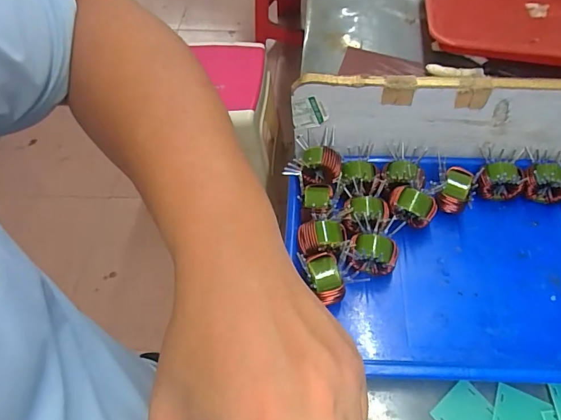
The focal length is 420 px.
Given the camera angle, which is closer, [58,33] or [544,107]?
[58,33]

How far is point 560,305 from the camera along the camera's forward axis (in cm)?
40.0

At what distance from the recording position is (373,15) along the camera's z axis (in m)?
0.72

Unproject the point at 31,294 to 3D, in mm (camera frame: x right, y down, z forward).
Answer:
(-125, 42, 221)

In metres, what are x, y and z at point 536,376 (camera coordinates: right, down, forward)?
(0.217, 0.141, 0.344)

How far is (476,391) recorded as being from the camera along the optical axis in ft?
1.20

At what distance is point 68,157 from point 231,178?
5.380ft

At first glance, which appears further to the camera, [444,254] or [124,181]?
[124,181]

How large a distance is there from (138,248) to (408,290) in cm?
128.1

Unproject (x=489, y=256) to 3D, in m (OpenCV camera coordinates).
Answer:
(0.226, 0.050, 0.437)

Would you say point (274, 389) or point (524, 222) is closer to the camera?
point (274, 389)

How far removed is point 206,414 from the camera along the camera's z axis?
6.69 inches

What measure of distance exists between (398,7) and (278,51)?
1.28m

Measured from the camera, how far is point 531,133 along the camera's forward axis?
17.87 inches

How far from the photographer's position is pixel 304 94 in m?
0.44

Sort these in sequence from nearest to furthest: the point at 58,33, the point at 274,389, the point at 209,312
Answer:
1. the point at 274,389
2. the point at 209,312
3. the point at 58,33

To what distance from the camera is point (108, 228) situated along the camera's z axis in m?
1.52

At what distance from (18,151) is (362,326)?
165.9 cm

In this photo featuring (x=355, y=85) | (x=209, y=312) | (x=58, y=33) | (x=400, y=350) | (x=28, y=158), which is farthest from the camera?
(x=28, y=158)

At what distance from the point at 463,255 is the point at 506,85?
182mm

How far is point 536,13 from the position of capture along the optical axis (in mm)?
705

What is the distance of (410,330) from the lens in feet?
1.31

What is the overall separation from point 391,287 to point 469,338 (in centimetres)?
8.6
